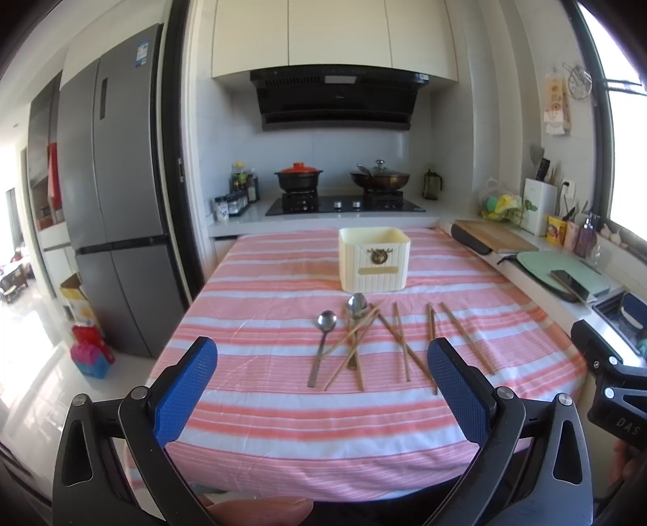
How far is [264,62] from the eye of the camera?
85.5 cm

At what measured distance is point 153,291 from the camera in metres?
1.049

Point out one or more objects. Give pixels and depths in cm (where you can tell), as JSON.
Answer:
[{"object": "cream utensil holder", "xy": [373, 259], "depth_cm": 55.1}, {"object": "fridge", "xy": [109, 181]}, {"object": "pink striped cloth", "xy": [263, 409], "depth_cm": 30.7}]

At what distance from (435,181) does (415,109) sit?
0.506 m

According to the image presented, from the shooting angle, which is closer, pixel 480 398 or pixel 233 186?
pixel 480 398

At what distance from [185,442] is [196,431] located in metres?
0.023

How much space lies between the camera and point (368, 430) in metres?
0.272

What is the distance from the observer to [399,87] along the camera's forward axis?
1046 millimetres

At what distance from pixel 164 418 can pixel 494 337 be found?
54.0 cm

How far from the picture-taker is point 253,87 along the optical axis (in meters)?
1.155

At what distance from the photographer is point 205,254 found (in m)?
0.991

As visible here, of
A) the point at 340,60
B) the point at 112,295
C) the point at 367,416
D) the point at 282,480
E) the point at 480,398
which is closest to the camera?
the point at 480,398

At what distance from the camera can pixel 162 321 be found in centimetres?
112.6

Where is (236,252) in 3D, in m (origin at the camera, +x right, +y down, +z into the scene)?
(-0.296, -0.053, 0.842)

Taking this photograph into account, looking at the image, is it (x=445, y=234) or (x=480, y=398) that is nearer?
(x=480, y=398)

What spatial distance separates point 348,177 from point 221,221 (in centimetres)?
83.8

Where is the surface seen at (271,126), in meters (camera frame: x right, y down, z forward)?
(-0.286, -0.808, 1.253)

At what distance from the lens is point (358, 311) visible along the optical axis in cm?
50.9
